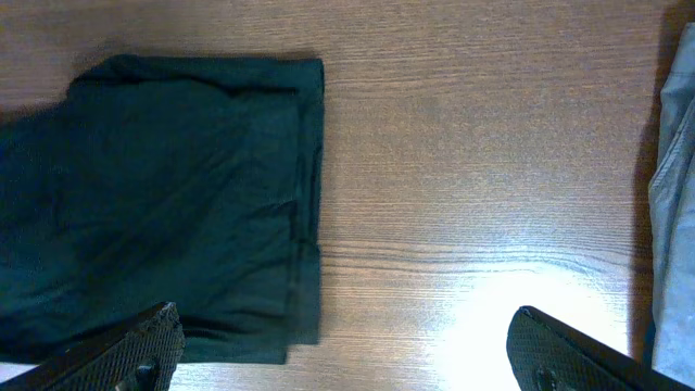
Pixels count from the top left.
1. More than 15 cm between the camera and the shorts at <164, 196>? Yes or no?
yes
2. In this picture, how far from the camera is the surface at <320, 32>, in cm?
33.1 cm
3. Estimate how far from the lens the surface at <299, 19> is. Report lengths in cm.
33.2 cm
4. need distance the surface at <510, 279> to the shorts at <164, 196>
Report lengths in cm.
36.0 cm
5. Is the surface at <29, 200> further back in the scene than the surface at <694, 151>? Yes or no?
yes
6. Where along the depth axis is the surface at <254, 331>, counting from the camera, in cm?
37.1 cm
